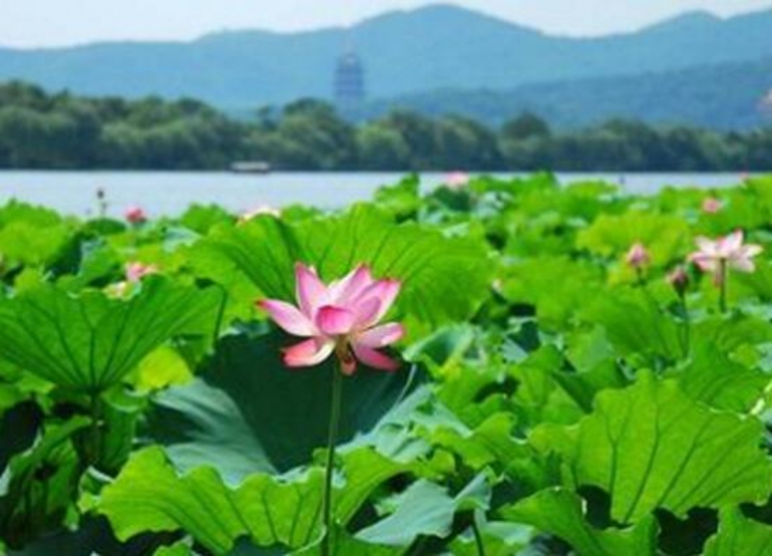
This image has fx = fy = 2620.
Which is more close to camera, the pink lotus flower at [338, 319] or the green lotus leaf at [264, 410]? The pink lotus flower.
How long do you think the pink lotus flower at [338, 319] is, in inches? 8.5 inches.
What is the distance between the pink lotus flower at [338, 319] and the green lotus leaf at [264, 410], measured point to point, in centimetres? 95.8 centimetres.
